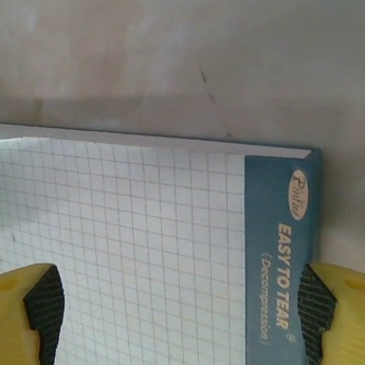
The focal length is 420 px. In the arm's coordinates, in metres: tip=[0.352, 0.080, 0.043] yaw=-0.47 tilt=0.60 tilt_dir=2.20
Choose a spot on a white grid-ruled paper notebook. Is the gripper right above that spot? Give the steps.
White grid-ruled paper notebook: pixel (115, 239)
Going straight down, the gripper lands at: (237, 232)
Offset right in the picture ≈ -0.046 m
Offset up in the picture ≈ -0.014 m
Picture right, in the arm's axes = (cos(yaw), sin(yaw)) = (cos(-0.47), sin(-0.47)) = (0.892, -0.453)
Picture up, in the arm's axes = (-sin(yaw), cos(yaw)) = (0.453, 0.892)
Move = offset right * picture right + offset up * picture up = -0.046 * (0.892, -0.453) + (-0.014) * (0.453, 0.892) = (-0.047, 0.008) m
New position = tip + move = (0.352, 0.080) + (-0.047, 0.008) = (0.305, 0.088) m
Distance to move = sqrt((-0.047)^2 + 0.008^2) = 0.048 m
Lined up (within 0.02 m)? 0.048 >= 0.02, so no
